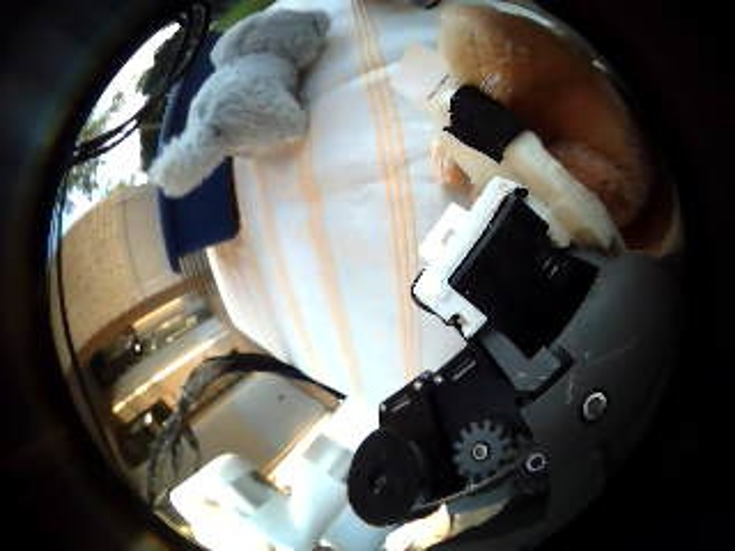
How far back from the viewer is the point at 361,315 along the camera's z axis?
0.437 feet

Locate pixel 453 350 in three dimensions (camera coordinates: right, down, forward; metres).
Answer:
(0.058, 0.053, 0.102)

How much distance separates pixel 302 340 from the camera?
0.669ft

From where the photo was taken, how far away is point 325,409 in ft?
8.406

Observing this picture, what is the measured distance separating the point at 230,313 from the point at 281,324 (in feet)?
0.947

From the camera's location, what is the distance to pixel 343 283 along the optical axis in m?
0.131

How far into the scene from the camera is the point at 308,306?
0.166 m

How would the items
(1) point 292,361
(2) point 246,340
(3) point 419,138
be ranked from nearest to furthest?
(3) point 419,138
(1) point 292,361
(2) point 246,340

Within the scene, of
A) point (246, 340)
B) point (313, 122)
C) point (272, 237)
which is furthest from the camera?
point (246, 340)

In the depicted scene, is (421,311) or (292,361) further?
(292,361)

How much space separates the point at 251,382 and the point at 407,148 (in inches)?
198.95

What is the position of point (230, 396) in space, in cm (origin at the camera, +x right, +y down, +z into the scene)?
(-322.9, 298.5, 281.8)

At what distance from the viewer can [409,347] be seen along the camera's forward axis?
12.0cm

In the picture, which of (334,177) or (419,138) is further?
(334,177)

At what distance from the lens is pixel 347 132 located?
0.287ft

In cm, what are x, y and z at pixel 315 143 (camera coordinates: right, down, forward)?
(-3.5, -8.9, 10.1)

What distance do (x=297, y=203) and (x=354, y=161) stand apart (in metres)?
0.060

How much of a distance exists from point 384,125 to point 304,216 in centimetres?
8.7

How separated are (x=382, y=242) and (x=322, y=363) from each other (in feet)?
0.583

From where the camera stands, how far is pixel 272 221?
152mm

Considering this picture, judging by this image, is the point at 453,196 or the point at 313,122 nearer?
the point at 453,196

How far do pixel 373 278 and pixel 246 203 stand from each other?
17.3cm

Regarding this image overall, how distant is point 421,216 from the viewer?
0.086 m
